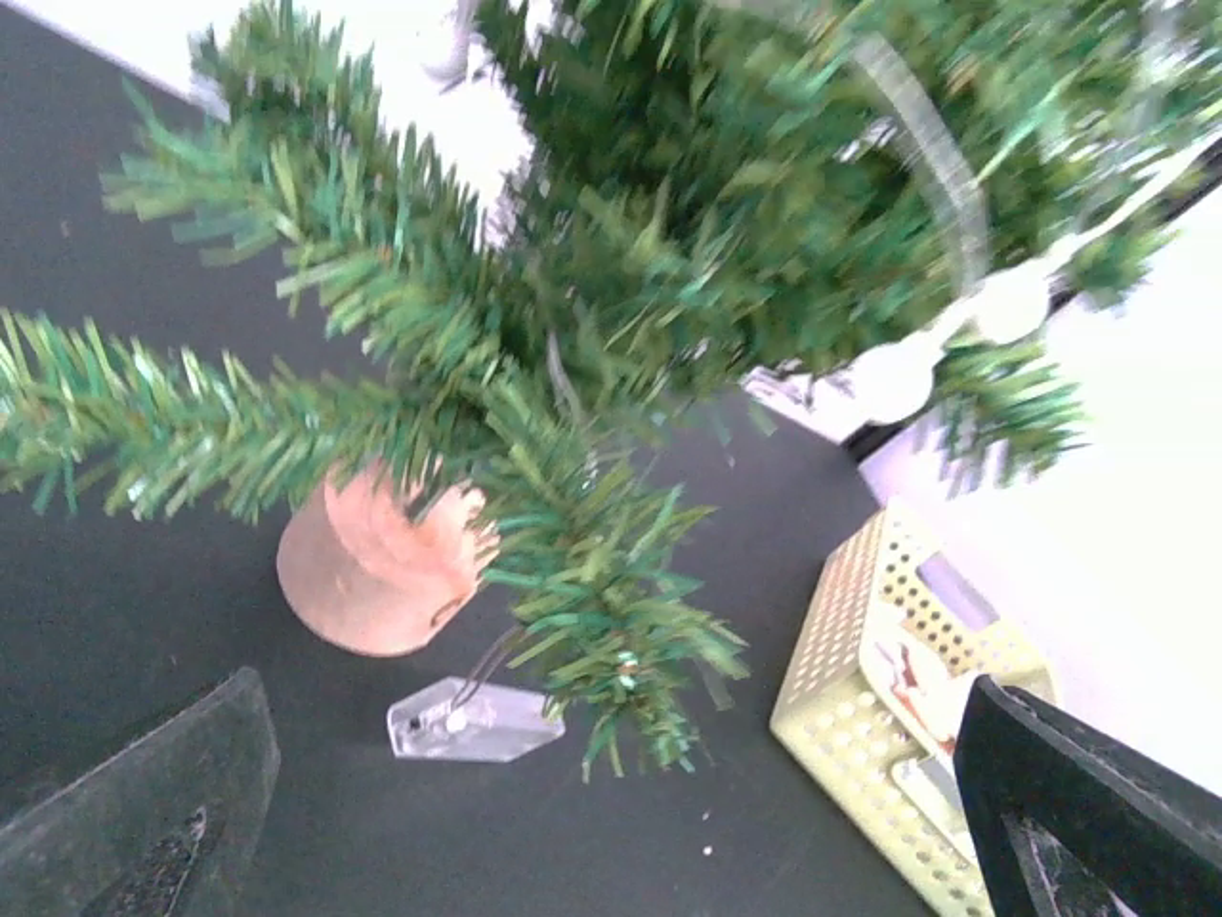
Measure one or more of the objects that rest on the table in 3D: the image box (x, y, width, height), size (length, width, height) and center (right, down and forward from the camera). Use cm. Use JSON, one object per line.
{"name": "clear plastic object", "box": [388, 676, 177, 86], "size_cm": [7.1, 1.9, 3.9], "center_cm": [-5.7, 11.0, 29.8]}

